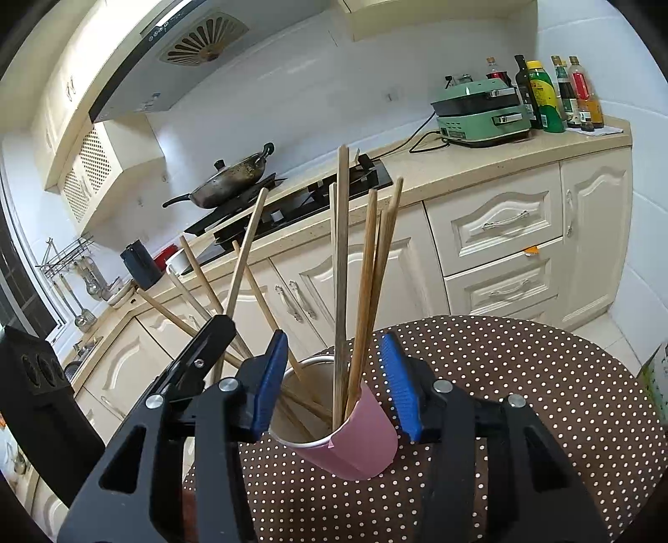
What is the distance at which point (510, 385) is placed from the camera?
0.193 m

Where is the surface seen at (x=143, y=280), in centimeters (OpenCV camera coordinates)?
(-89.1, 3.9, 97.3)

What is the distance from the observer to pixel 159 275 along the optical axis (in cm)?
103.3

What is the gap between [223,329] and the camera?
5.71 inches

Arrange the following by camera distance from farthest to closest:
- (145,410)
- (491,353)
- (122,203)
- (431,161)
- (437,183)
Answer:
(122,203) > (431,161) > (437,183) > (491,353) > (145,410)

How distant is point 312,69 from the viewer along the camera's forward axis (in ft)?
2.672

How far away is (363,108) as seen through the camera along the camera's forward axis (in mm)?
896

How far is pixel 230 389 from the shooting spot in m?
0.076

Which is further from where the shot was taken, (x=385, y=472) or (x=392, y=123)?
(x=392, y=123)

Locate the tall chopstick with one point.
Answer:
(341,250)

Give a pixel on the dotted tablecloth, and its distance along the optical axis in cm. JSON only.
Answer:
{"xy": [522, 376], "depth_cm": 19.2}

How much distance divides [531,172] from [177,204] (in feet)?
5.049

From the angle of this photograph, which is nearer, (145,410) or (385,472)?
(145,410)

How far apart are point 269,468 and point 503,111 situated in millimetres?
866

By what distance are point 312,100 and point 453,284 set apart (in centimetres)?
88.5

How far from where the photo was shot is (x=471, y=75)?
71.9 centimetres

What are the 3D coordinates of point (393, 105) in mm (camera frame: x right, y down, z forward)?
(247, -680, 869)

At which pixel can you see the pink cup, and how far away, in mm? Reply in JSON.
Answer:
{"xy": [355, 442], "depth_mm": 146}

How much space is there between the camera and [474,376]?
22.4cm

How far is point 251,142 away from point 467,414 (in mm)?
1203
